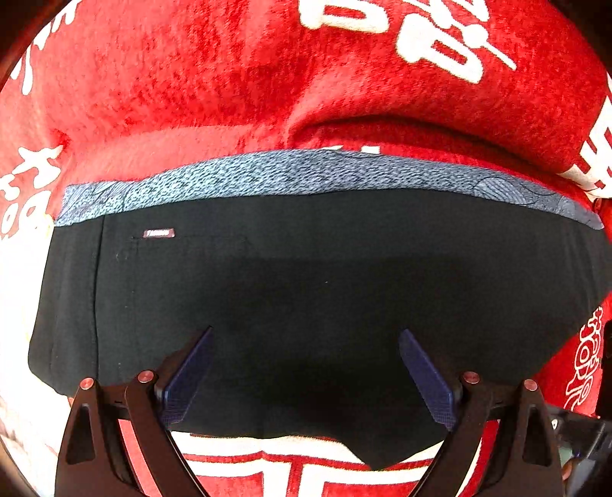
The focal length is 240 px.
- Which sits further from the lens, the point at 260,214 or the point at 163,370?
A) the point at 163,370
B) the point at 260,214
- B
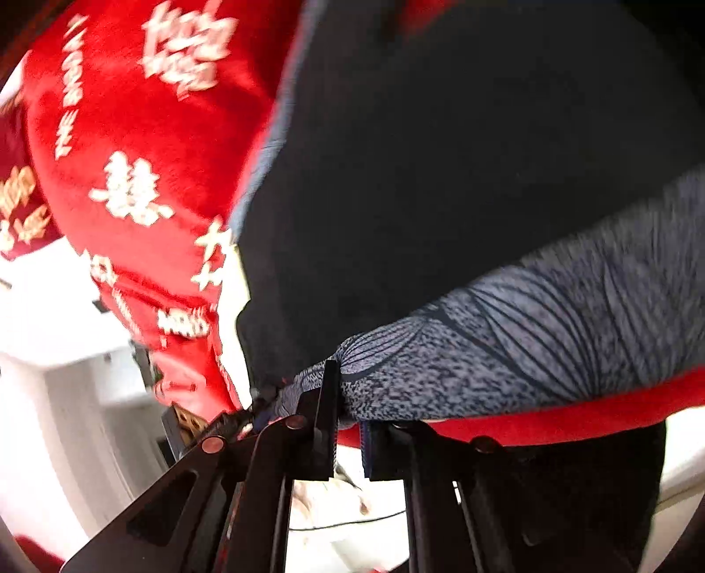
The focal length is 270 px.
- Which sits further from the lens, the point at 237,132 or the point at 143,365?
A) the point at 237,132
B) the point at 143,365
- B
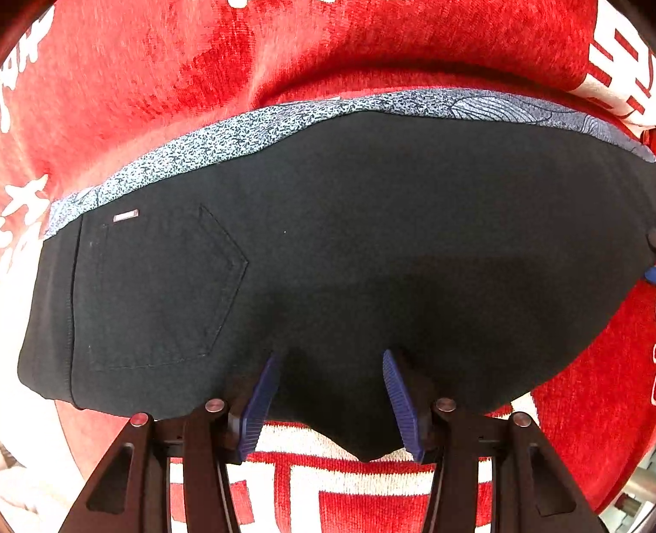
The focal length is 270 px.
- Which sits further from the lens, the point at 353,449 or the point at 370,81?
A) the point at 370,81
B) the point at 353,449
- A
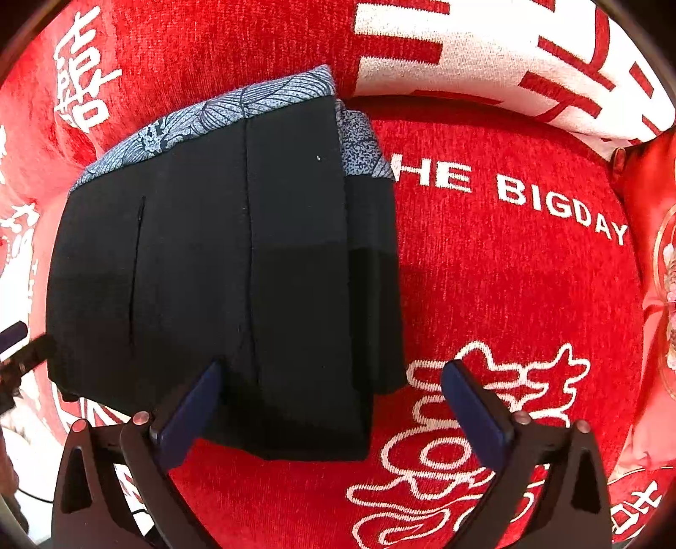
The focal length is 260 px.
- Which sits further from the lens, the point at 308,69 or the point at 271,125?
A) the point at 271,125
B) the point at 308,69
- B
